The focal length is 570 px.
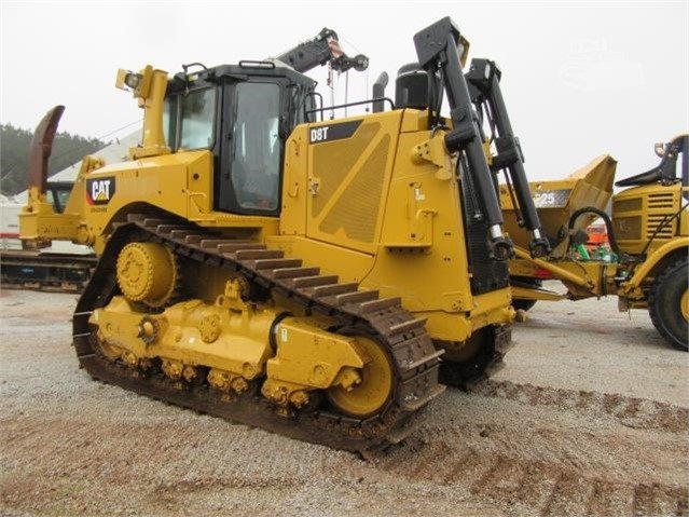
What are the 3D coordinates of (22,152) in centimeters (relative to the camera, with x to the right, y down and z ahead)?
(-2425, -795, 4294)

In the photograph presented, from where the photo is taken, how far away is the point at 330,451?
384 centimetres

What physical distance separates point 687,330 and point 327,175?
5.54 meters

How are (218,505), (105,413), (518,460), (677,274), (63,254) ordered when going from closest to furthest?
(218,505)
(518,460)
(105,413)
(677,274)
(63,254)

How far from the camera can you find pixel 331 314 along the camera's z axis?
3.89m

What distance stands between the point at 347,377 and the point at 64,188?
37.0 feet

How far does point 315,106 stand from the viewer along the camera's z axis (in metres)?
5.36

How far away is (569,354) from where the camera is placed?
702 cm

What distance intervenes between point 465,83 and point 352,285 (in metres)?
1.64

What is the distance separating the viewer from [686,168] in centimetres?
834

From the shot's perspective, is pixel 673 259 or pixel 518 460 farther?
pixel 673 259

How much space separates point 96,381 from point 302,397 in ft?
8.17

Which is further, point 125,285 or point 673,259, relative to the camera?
point 673,259

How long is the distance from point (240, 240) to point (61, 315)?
6113mm

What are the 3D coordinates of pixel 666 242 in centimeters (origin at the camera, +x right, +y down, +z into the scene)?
(454, -23, 805)

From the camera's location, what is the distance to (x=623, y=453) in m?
3.92

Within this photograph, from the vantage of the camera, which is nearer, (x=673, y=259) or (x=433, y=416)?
(x=433, y=416)

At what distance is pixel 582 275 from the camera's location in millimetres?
8289

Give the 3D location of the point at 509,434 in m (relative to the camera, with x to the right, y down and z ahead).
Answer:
(1.22, 1.30, 4.23)

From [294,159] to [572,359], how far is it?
4.20 metres

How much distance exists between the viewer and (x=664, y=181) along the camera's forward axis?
8477 mm

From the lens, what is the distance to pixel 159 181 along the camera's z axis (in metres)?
4.96

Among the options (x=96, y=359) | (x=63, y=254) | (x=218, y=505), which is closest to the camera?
(x=218, y=505)
